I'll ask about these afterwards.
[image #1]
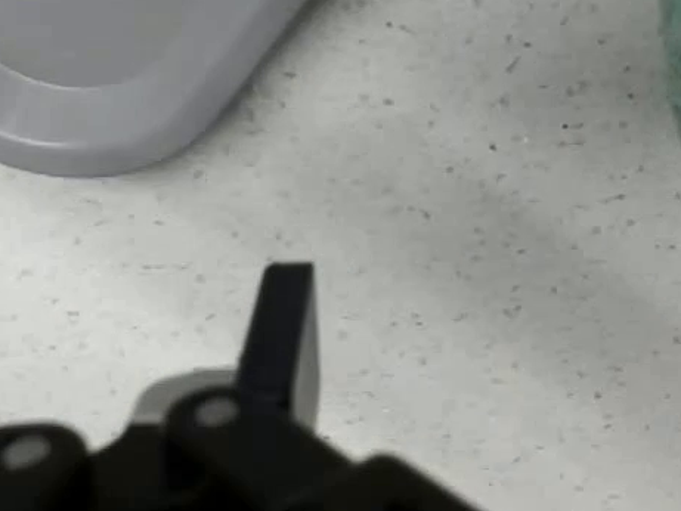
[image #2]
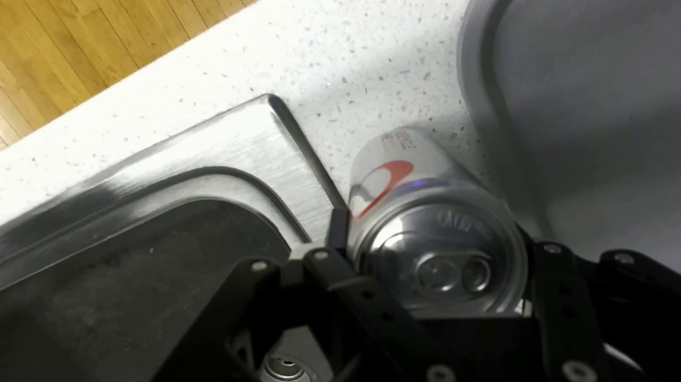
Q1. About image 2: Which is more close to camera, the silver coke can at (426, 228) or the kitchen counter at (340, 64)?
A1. I'd say the silver coke can.

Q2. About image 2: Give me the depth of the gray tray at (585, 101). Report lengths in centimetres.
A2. 20.5 centimeters from the camera.

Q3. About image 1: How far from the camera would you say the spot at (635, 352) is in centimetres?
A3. It's 33.7 centimeters away.

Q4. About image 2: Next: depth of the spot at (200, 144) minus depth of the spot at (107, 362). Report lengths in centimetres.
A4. Estimated -25.4 centimeters.

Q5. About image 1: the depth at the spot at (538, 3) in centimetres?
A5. Its depth is about 26.9 centimeters.

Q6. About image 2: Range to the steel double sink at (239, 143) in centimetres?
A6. Around 22.6 centimeters.

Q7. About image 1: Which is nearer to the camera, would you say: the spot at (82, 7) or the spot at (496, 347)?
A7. The nearer one is the spot at (82, 7).

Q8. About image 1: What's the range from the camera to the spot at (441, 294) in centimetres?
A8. I'd estimate 33.4 centimeters.

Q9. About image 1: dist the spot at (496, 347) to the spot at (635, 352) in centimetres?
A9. Estimated: 4.4 centimeters.

